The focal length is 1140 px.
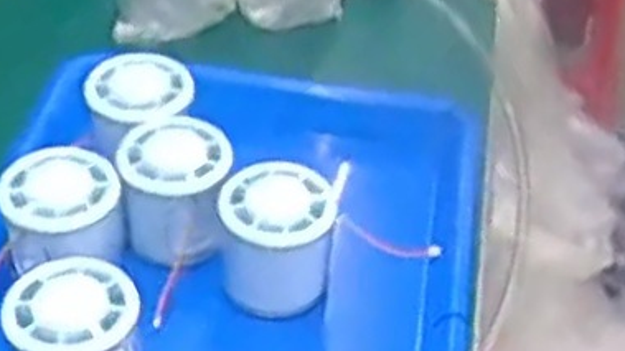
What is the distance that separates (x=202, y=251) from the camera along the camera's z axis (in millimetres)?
585

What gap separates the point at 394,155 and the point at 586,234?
218 mm

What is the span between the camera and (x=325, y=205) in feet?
1.829

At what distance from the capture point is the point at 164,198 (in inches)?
22.87

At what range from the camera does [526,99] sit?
82.3 cm

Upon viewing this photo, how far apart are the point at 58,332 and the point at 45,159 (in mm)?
108

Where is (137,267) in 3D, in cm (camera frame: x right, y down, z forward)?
(-9.0, 4.8, 59.6)

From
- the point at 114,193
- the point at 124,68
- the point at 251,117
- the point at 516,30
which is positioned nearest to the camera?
the point at 114,193

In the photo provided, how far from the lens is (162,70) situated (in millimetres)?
630

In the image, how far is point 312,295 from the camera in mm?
585

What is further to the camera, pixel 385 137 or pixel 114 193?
pixel 385 137

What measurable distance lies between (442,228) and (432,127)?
0.247 ft

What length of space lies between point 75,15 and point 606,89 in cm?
113.1

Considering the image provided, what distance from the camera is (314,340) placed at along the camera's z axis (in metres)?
0.590

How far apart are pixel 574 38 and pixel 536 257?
1313 millimetres

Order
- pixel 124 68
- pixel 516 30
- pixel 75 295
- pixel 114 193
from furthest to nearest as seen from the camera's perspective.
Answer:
pixel 516 30 > pixel 124 68 > pixel 114 193 > pixel 75 295

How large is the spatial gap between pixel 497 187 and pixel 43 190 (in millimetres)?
353

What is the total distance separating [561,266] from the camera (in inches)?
32.33

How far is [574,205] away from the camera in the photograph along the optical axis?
84.2 centimetres

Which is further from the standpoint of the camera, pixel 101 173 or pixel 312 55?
pixel 312 55

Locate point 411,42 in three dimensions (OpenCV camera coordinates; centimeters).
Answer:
(6.9, -9.3, 79.1)

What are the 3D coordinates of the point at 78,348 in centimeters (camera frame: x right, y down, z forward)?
(-9.9, 7.3, 49.1)
